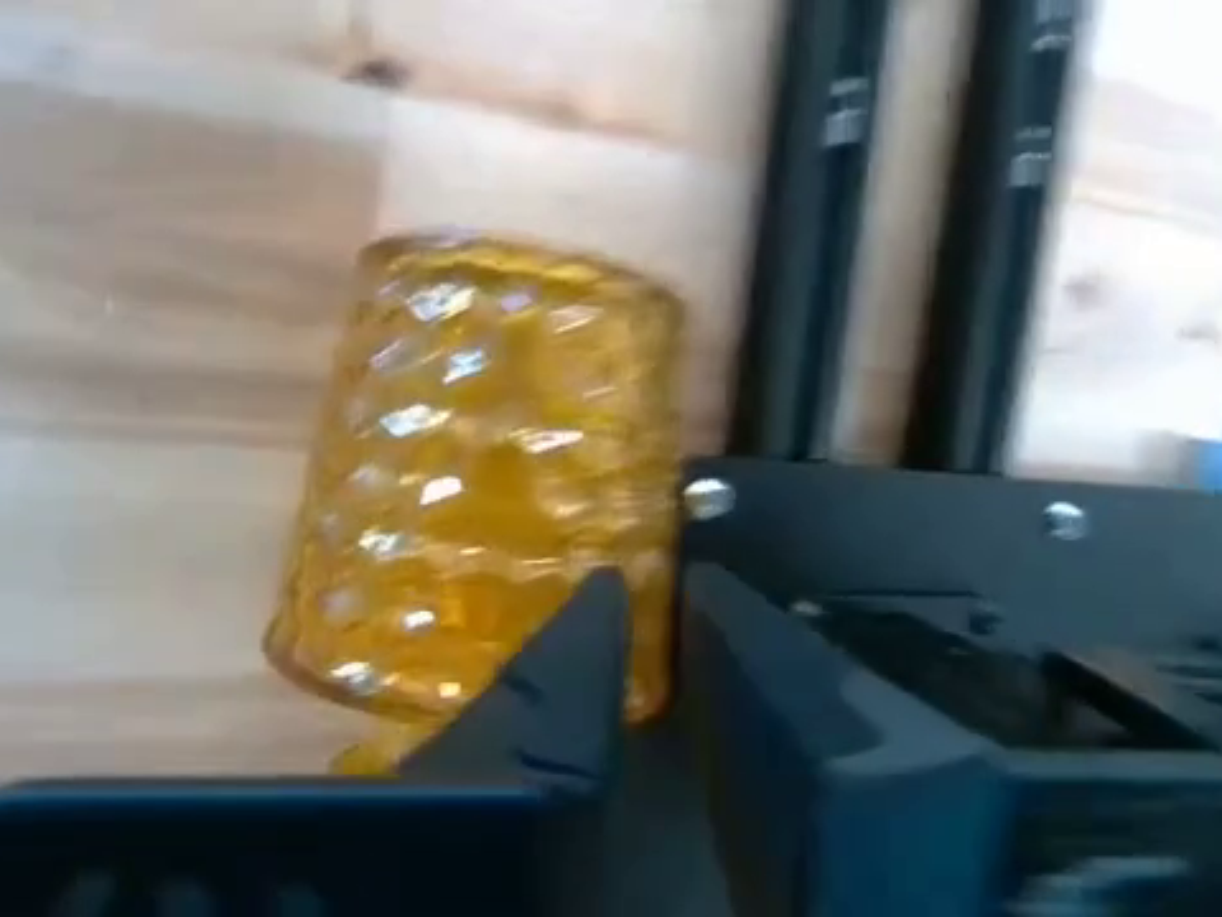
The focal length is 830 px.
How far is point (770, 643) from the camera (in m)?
0.080
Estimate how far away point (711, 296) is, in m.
0.202
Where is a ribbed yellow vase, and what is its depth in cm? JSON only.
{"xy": [492, 469], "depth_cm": 12.8}
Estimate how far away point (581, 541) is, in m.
0.131
